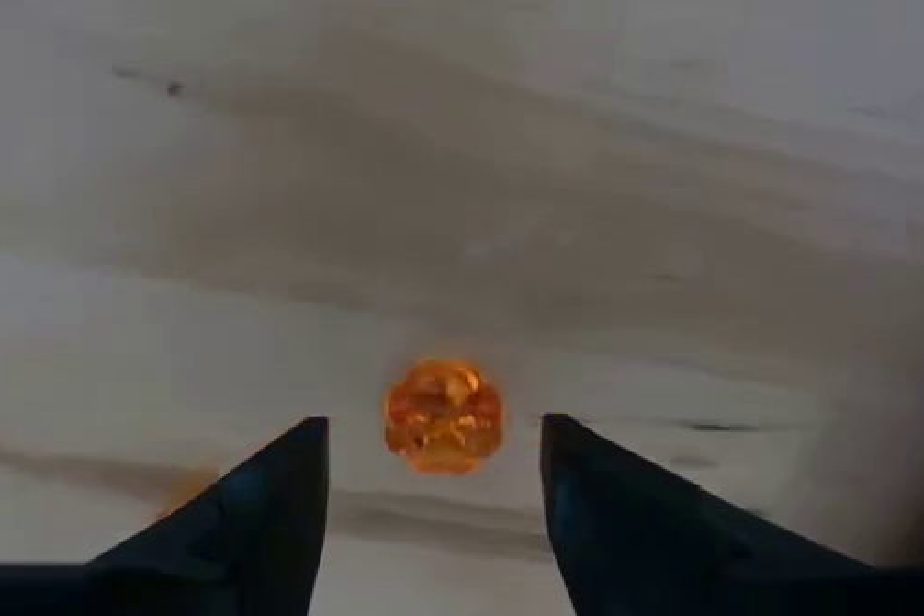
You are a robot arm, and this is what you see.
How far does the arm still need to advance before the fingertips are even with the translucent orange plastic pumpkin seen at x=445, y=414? 0.005 meters from the fingertips.
